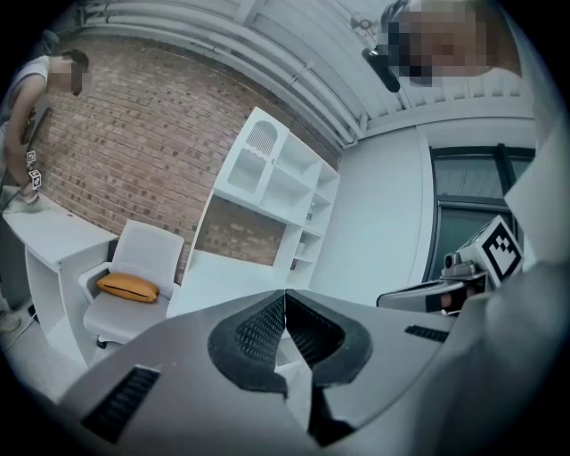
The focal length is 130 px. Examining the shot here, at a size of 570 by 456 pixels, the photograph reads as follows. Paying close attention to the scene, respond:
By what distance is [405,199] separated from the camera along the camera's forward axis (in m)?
1.022

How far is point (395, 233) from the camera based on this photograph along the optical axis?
1023mm

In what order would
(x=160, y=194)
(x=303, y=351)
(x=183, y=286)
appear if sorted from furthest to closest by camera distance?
(x=160, y=194)
(x=183, y=286)
(x=303, y=351)

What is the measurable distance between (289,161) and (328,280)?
1295mm

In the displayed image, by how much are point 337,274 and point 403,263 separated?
2.104 feet

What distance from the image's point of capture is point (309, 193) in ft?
3.702

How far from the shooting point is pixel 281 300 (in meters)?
0.097

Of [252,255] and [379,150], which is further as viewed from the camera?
[379,150]

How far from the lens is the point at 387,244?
1.053 meters

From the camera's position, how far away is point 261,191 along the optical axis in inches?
33.13

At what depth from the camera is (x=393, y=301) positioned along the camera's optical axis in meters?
0.122

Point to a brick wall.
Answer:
(134, 116)

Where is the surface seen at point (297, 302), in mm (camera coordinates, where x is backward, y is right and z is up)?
(-87, 9, -53)

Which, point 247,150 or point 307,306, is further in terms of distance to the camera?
point 247,150

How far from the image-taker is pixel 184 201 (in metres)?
0.860

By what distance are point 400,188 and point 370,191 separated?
1.028 feet

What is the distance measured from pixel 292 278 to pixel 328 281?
0.418 metres

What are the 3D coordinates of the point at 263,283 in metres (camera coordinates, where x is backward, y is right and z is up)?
(-0.927, -0.152, -0.414)
